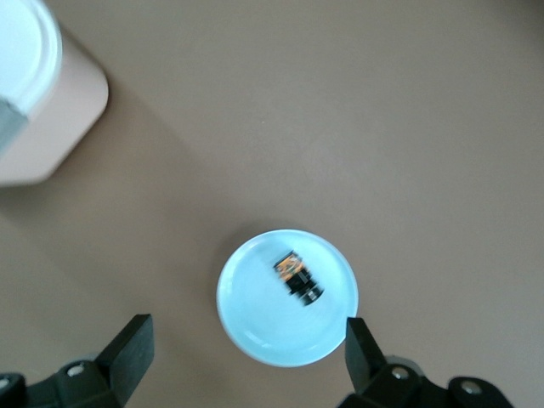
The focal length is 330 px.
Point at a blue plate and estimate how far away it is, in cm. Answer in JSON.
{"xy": [267, 320], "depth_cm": 45.4}
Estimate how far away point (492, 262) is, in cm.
43.3
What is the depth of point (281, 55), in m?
0.434
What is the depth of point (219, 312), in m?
0.441
